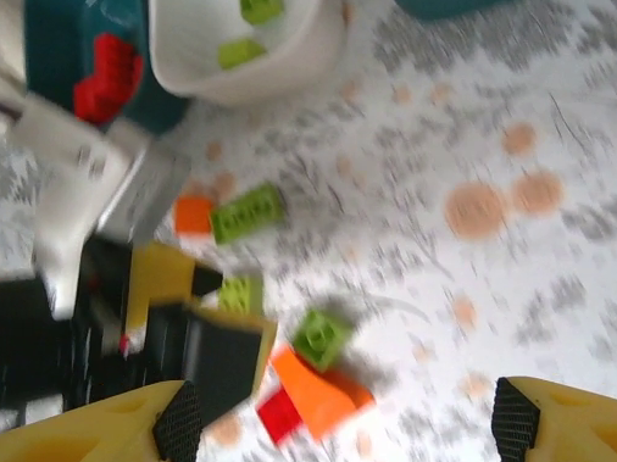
Query: From the camera's perspective, if the gripper moves sideways to knock the small lime brick at pixel <238, 51> aside, is the gripper side farthest from the small lime brick at pixel <238, 51> its left or right?
Result: Right
Query: For 'the gripper does not have the orange brick at pixel <193, 210> on its ___ side' to be accurate in the camera view, which word goes in the blank, right or left?
Result: Right
